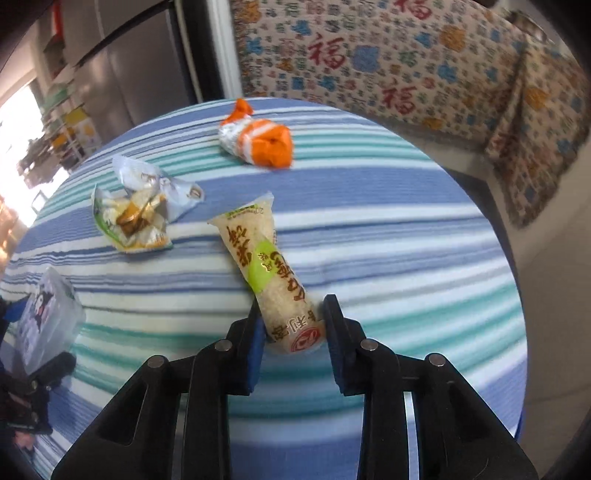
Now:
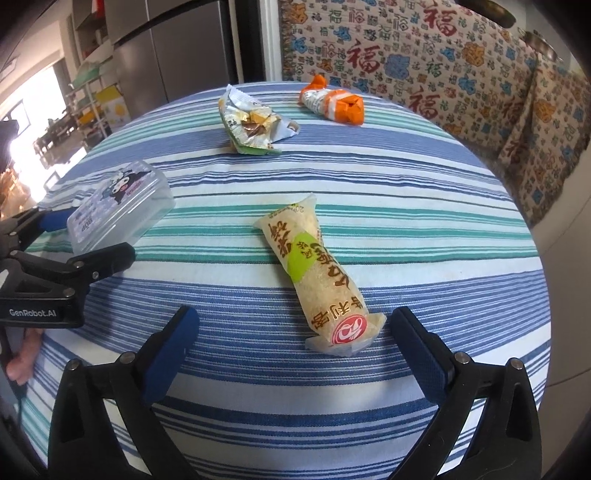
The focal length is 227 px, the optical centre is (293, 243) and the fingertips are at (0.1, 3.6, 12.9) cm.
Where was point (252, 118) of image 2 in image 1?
[130, 211]
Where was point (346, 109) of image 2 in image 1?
[266, 150]
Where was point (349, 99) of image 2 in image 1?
[270, 133]
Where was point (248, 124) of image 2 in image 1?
[124, 222]
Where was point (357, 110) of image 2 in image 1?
[281, 148]
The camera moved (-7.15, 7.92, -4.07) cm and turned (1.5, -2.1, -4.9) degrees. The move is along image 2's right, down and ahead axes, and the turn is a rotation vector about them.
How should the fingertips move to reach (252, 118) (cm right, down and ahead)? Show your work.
Same point in image 1: (130, 211)
Lens distortion: too large to triangulate
Estimated depth ≈ 17.2 cm
Right of the camera ≈ -3.5 cm
Down from the camera ≈ -10.8 cm
Offset = (right, down, depth) - fingertips = (-3.5, -10.8, 17.2) - (0.1, 3.6, 12.9) = (-3.6, -14.4, 4.3) cm
Between the fingers? no
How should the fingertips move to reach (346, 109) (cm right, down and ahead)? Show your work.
Same point in image 1: (266, 150)
Lens distortion: too large to triangulate
Estimated depth ≈ 22.6 cm
Right of the camera ≈ 6.2 cm
Down from the camera ≈ -15.6 cm
Offset = (right, down, depth) - fingertips = (6.2, -15.6, 22.6) - (0.1, 3.6, 12.9) = (6.1, -19.2, 9.7) cm
Between the fingers? no
